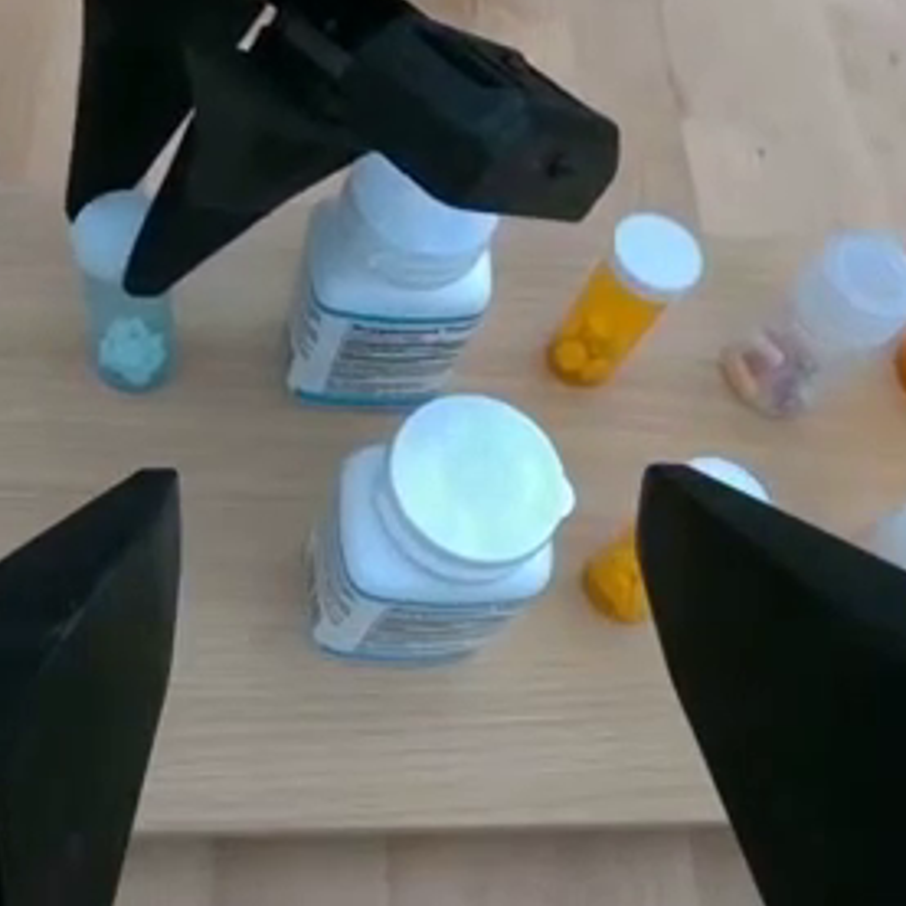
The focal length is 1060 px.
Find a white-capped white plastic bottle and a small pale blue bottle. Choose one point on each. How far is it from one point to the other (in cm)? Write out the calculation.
White-capped white plastic bottle: at (858, 299), depth ≈ 30.1 cm
Small pale blue bottle: at (129, 325), depth ≈ 29.3 cm
Gap across the image ≈ 20.7 cm
Depth gap = 30.1 − 29.3 = 0.8 cm
Straight-line distance = √(gap across the image² + depth gap²) = √(20.7² + 0.8²) = 20.7 cm
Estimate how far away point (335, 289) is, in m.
0.274
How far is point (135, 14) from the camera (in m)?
0.246
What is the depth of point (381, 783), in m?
0.269
